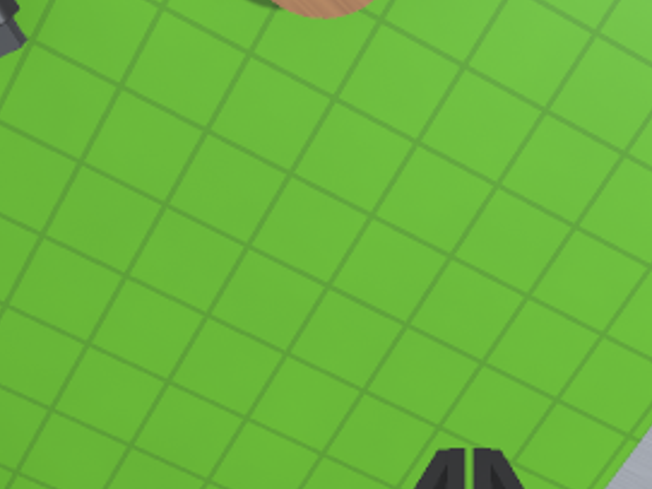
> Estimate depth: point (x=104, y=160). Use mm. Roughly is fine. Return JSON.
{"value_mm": 461}
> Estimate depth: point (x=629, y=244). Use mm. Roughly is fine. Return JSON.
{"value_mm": 460}
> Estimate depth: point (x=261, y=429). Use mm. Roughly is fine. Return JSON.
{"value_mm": 503}
